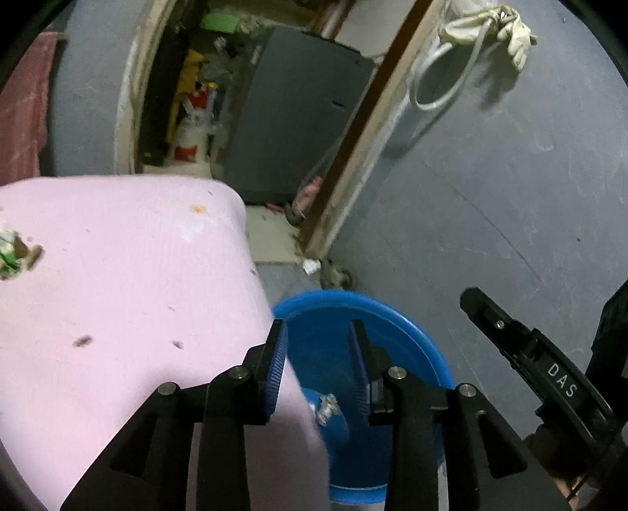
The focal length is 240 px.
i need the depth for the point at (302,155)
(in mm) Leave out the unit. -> 1015
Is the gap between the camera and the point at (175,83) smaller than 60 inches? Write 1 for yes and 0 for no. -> 1
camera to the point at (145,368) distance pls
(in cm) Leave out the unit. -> 9.0
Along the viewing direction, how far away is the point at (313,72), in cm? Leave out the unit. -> 73.1
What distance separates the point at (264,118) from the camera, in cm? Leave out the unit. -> 81.4
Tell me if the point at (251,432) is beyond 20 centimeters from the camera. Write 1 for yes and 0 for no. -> 0
